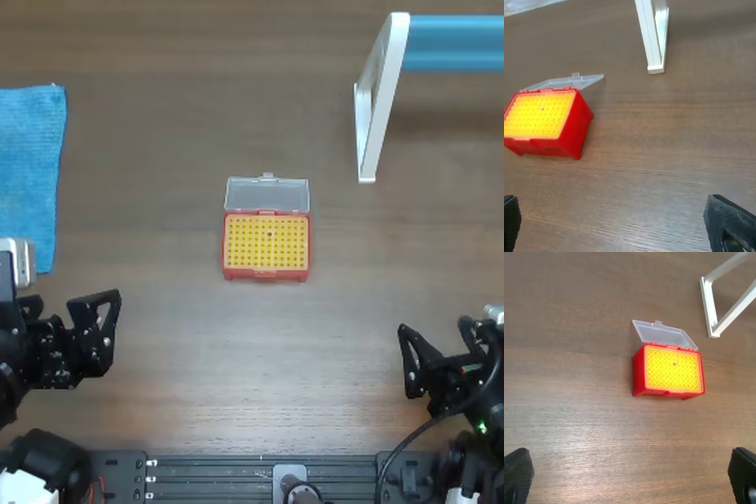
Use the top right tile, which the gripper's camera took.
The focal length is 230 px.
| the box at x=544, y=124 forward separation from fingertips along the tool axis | 8 inches. |
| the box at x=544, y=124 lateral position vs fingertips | 4 inches to the left. |
